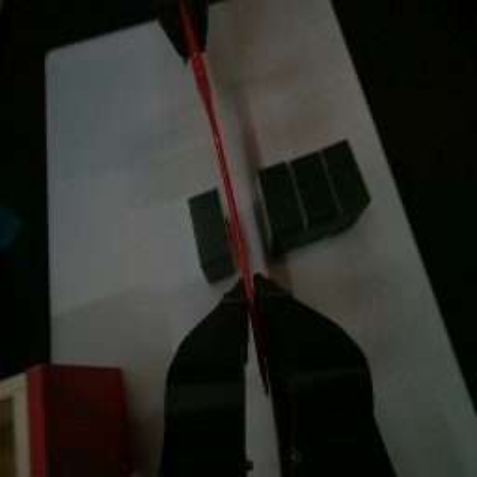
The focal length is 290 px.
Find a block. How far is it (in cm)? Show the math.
Location: (213, 241)
Opposite edges: (197, 239), (226, 233)
Size in the image = sqrt((226 - 197)^2 + (239 - 233)^2) = 30 px
Real size ≈ 1.8 cm
Distance = focal length * real size / size in the image = 290 * 1.8 / 30 = 17.4 cm
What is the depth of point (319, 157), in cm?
18.4
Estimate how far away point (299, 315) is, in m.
0.10
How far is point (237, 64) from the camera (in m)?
0.26
